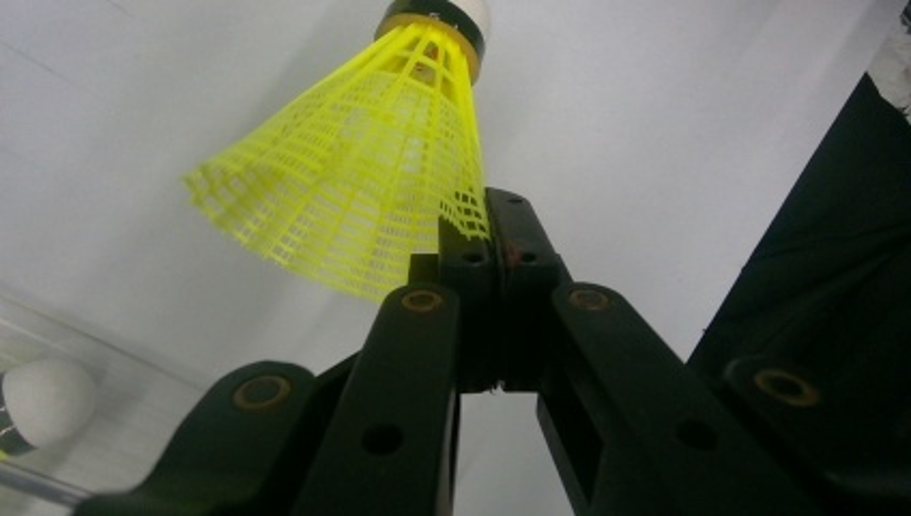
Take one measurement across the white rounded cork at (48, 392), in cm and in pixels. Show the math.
Real span ~ 2.6 cm
Opposite edges: (32, 361), (69, 434)
Apparent span = sqrt((69 - 32)**2 + (434 - 361)**2) = 82 px
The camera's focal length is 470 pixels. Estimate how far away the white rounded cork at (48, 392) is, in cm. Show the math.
Depth = focal length * real span / apparent span = 470 * 2.6 / 82 = 14.9 cm
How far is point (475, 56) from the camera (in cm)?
11.8
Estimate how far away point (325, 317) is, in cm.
18.8
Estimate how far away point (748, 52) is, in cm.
22.0
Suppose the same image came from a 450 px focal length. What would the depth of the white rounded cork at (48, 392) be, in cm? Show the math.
Depth = focal length * real span / apparent span = 450 * 2.6 / 82 = 14.3 cm
